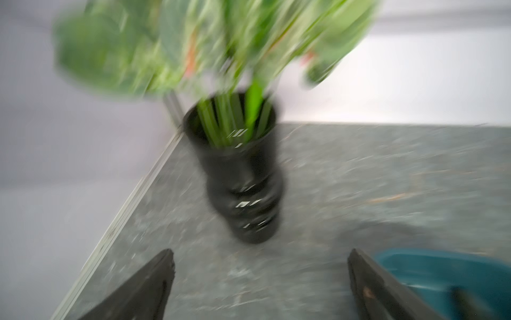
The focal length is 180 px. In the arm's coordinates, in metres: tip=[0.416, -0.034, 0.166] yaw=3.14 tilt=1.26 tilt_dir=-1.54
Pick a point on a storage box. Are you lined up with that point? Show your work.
Storage box: at (442, 271)
Spot straight below the gripper: (271, 308)
Offset right in the image ~ 0.184 m
Offset up in the image ~ 0.022 m
Image right, in the arm's axes = (cos(yaw), sin(yaw)) = (cos(3.14), sin(3.14)) = (-1.000, 0.002)
Image up, in the arm's axes = (-sin(yaw), cos(yaw)) = (-0.002, -1.000)
Move = offset right * image right + offset up * image up = 0.184 * (-1.000, 0.002) + 0.022 * (-0.002, -1.000) = (-0.184, -0.022) m
New position = tip + move = (0.416, -0.034) + (-0.184, -0.022) = (0.232, -0.056) m
Distance to move = sqrt((-0.184)**2 + (-0.022)**2) = 0.185 m
Lined up (within 0.02 m)? 0.185 >= 0.02, so no
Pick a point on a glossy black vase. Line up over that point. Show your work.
Glossy black vase: at (243, 188)
Spot straight below the gripper: (271, 308)
Offset right in the image ~ -0.020 m
Offset up in the image ~ 0.079 m
Image right, in the arm's axes = (cos(yaw), sin(yaw)) = (cos(3.14), sin(3.14)) = (-1.000, 0.002)
Image up, in the arm's axes = (-sin(yaw), cos(yaw)) = (-0.002, -1.000)
Move = offset right * image right + offset up * image up = -0.020 * (-1.000, 0.002) + 0.079 * (-0.002, -1.000) = (0.020, -0.079) m
New position = tip + move = (0.416, -0.034) + (0.020, -0.079) = (0.436, -0.113) m
Distance to move = sqrt(0.020**2 + (-0.079)**2) = 0.081 m
Already lined up (within 0.02 m)? 0.081 >= 0.02, so no
